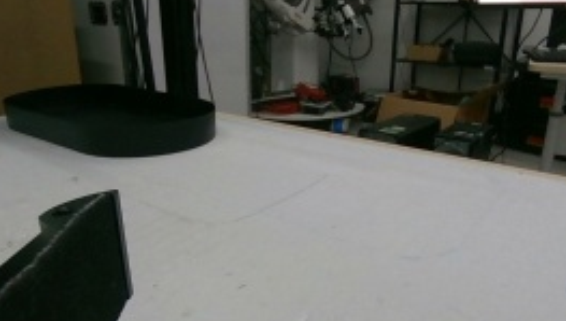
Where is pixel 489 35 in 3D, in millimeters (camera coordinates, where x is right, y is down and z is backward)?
(1341, -805, -3031)

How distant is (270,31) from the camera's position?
257.0 cm

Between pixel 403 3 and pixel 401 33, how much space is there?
0.299 meters

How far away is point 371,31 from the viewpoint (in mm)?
3141

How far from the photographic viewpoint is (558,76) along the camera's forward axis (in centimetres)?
122.0

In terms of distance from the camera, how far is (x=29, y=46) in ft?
3.990

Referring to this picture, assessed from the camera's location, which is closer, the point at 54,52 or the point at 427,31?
the point at 54,52

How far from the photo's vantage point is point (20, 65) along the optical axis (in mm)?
1208

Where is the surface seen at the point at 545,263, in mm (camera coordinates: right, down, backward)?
(147, 58, -253)

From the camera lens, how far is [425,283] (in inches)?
9.30

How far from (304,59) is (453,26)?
1.122 m

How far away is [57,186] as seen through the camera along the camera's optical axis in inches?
14.84

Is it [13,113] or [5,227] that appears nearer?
[5,227]

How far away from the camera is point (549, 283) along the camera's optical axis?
23.4 cm

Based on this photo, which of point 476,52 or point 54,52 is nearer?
point 54,52

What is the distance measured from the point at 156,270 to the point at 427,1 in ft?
9.487

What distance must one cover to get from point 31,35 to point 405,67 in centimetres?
242.2

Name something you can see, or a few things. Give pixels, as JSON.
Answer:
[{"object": "tray", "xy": [110, 117]}]
